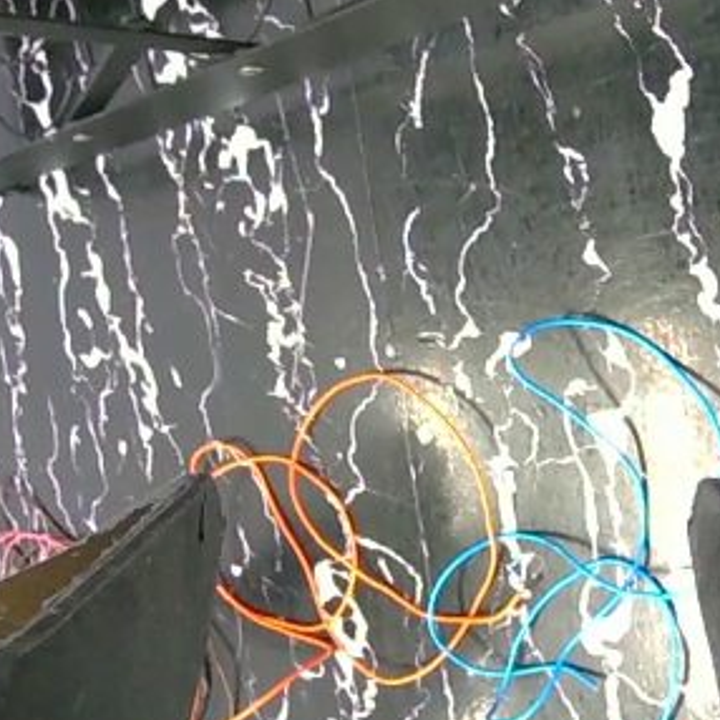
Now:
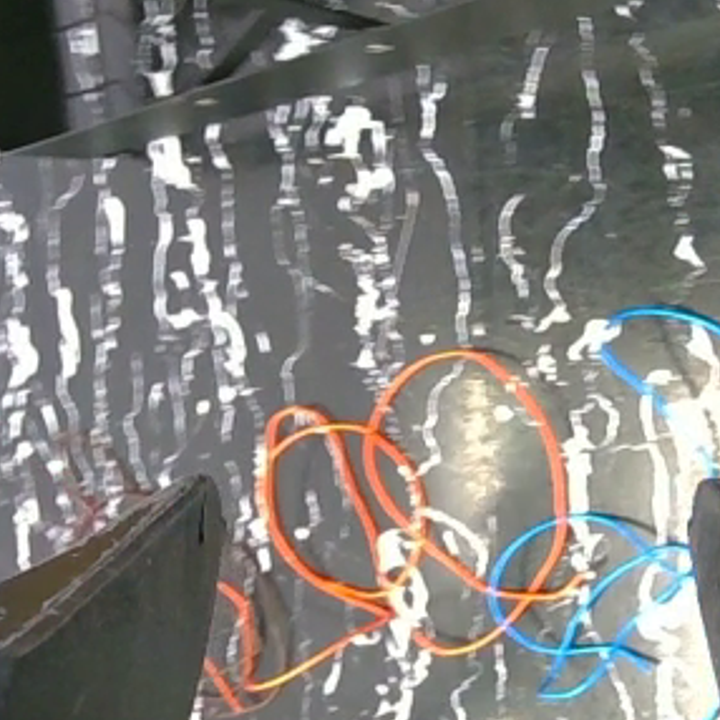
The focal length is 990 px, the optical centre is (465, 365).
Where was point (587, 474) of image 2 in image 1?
[513, 492]
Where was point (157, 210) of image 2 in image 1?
[56, 246]
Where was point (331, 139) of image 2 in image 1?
[223, 162]
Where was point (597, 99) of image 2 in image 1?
[485, 103]
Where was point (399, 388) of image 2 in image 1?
[316, 416]
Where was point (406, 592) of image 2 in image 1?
[346, 623]
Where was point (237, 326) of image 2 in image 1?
[146, 362]
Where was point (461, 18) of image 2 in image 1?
[334, 33]
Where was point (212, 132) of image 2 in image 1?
[100, 161]
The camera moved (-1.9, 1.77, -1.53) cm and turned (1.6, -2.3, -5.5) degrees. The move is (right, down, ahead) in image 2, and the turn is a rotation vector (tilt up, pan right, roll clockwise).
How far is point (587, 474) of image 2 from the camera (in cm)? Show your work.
Match in image 1: (513, 492)
Lens distortion: small
Corrected for the turn = (513, 492) rotated by (-1.6, 2.3, 5.5) degrees = (539, 526)
Disparity in y = 526 − 474 = 52 px
Pixels from centre = 526 − 365 = 161 px
Depth = (focal length × move down − pixels from centre × move ahead) ÷ disparity = (990 × 1.77 − 161 × (-1.53)) ÷ 52 = (1752.3 − (-246.33)) ÷ 52 = 1998.63 ÷ 52 = 38.4 cm
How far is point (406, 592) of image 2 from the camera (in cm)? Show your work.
Match in image 1: (346, 623)
Lens distortion: small
Corrected for the turn = (346, 623) rotated by (-1.6, 2.3, 5.5) degrees = (360, 641)
Disparity in y = 641 − 592 = 49 px
Pixels from centre = 641 − 365 = 276 px
Depth = (focal length × move down − pixels from centre × move ahead) ÷ disparity = (990 × 1.77 − 276 × (-1.53)) ÷ 49 = (1752.3 − (-422.28)) ÷ 49 = 2174.58 ÷ 49 = 44.4 cm
